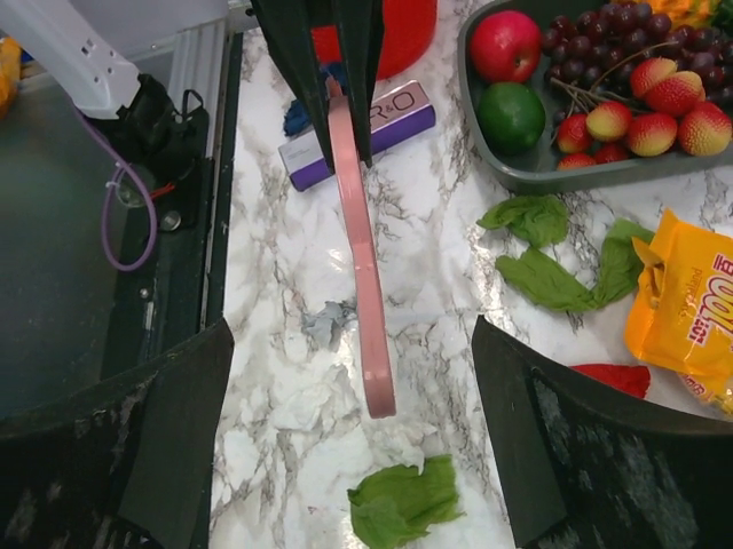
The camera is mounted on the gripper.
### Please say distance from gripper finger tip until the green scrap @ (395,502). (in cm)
30.8

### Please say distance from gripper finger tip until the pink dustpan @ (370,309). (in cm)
1.6

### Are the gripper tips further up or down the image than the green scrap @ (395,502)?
up

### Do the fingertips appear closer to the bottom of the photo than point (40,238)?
yes

